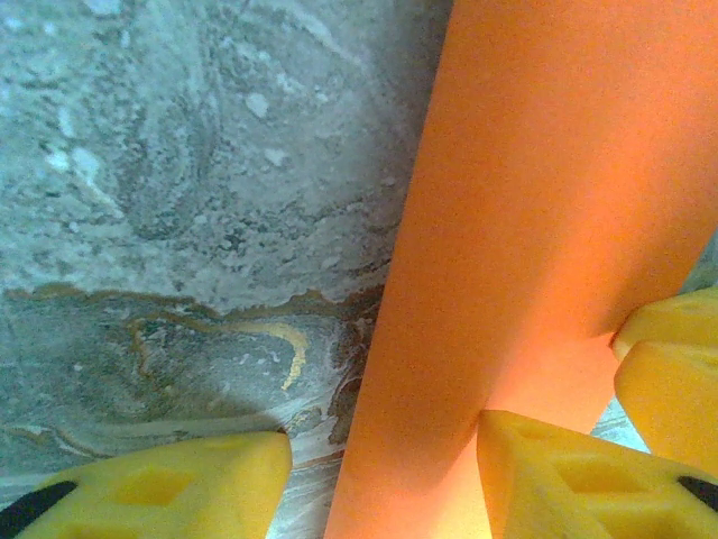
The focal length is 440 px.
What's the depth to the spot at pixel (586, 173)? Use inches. 3
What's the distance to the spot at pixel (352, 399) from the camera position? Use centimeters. 9
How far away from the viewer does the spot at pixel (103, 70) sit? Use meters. 0.05
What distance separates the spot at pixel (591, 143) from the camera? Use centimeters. 7
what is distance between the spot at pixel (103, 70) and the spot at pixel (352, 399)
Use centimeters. 7
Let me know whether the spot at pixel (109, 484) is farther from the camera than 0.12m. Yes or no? no
